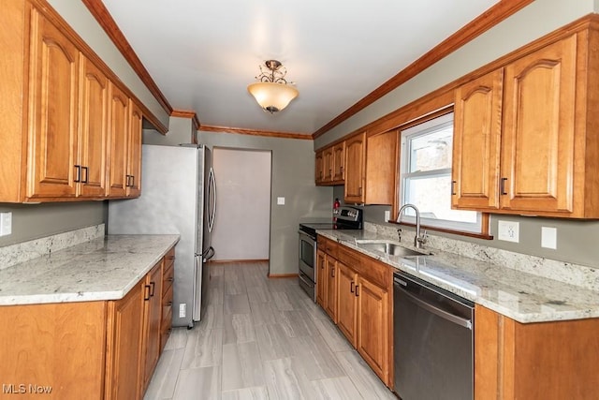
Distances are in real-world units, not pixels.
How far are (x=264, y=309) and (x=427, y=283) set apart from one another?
2.30 meters

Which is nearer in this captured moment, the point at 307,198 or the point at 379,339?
the point at 379,339

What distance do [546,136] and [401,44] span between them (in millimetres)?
1108

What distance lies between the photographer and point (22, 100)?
1.18 meters

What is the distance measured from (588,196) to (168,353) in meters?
2.86

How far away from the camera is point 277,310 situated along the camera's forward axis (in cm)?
347

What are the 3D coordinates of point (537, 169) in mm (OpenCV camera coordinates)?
(1105, -143, 1412)

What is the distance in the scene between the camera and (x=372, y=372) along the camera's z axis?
2.28 m

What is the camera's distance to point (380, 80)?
267cm

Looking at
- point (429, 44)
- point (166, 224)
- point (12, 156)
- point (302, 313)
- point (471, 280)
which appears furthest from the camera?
point (302, 313)

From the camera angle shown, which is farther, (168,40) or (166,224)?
(166,224)

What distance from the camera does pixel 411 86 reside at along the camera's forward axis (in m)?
2.45

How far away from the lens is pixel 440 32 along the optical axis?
6.22ft

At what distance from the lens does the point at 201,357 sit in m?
2.44

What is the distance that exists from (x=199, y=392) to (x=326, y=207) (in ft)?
11.2

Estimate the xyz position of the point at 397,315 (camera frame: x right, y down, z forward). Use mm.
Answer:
(614, 722, 1909)

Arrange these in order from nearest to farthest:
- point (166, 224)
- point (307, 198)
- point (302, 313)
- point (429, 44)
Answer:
point (429, 44) < point (166, 224) < point (302, 313) < point (307, 198)

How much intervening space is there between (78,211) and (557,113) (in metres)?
3.02

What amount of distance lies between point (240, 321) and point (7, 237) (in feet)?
6.86

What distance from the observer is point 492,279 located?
1554 mm

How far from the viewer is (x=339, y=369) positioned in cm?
231

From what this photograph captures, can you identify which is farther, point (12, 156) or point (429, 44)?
point (429, 44)

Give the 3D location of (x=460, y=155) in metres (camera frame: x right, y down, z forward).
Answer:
(0.99, -0.27, 1.86)
